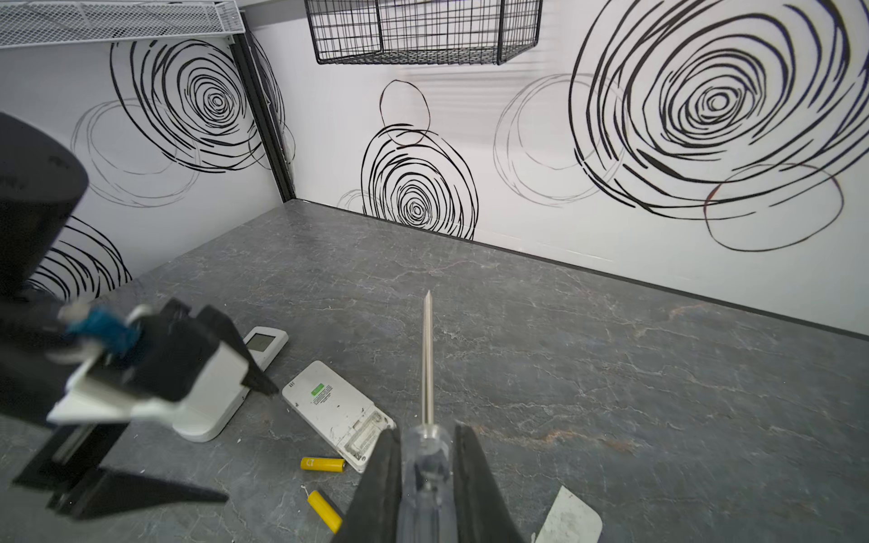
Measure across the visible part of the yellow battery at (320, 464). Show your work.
Physical size ≈ 4.3 cm
Endpoints: (300, 464), (344, 465)
Size in pixels = √((344 − 300)² + (465 − 464)²) = 44 px
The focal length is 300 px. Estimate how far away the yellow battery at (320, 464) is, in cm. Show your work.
Distance from the camera = focal length × physical size / size in pixels = 300 × 4.3 / 44 = 29.3 cm
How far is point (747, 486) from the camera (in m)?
0.268
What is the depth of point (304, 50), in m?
0.664
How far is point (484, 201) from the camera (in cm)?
60.7
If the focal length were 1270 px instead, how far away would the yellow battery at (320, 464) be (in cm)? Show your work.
Distance from the camera = focal length × physical size / size in pixels = 1270 × 4.3 / 44 = 124.1 cm
